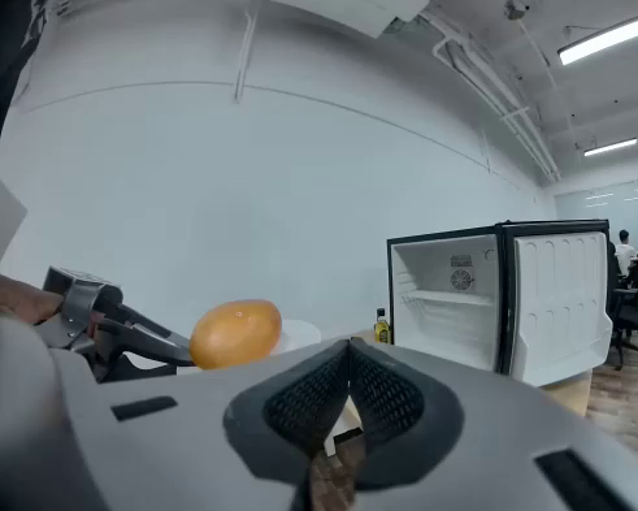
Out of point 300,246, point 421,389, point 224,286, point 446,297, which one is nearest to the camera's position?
point 421,389

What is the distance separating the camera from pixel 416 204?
1.174 meters

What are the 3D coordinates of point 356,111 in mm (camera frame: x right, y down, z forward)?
(207, -902, 1027)

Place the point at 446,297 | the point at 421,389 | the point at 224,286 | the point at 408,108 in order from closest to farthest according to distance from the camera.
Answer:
the point at 421,389 < the point at 446,297 < the point at 224,286 < the point at 408,108

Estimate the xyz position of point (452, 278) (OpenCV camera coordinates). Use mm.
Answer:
(507, 99, 643)

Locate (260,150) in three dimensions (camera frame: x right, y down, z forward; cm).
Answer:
(-29.3, -49.3, 86.3)

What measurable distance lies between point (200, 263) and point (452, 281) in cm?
101.8

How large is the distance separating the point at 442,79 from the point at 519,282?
94.47 inches

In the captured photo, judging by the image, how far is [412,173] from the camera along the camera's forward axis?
117.1 centimetres

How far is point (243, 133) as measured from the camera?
83.2 centimetres

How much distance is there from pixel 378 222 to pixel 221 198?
814 millimetres

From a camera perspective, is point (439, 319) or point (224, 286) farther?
point (224, 286)

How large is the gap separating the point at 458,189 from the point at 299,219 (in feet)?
4.565

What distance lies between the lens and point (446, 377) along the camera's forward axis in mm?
64

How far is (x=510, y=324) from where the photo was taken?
0.312m

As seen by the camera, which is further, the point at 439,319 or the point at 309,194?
the point at 309,194

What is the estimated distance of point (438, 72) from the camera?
1.361m

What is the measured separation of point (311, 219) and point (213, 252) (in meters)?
0.461

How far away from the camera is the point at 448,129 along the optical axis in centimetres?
134.8

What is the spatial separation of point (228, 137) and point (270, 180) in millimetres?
296

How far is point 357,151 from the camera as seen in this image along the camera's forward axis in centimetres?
103.5

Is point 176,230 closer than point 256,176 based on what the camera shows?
Yes

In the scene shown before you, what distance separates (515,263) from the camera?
304mm
